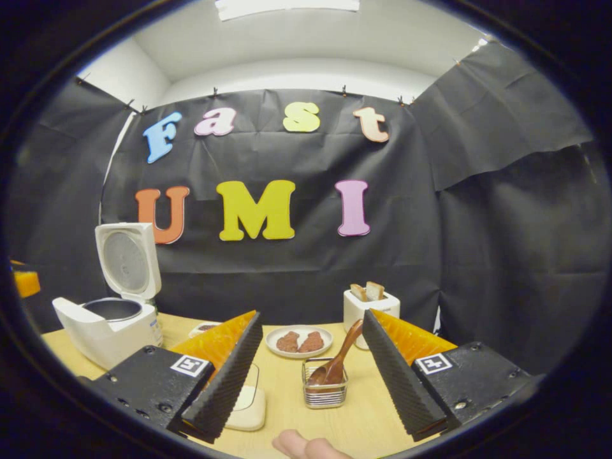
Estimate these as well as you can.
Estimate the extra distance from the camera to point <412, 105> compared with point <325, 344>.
53.7 centimeters
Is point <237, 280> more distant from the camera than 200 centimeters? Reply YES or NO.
NO
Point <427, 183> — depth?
97.5 centimeters
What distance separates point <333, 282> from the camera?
93.6 centimeters
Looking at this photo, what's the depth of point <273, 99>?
97.0 centimeters
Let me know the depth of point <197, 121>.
89.5 centimeters
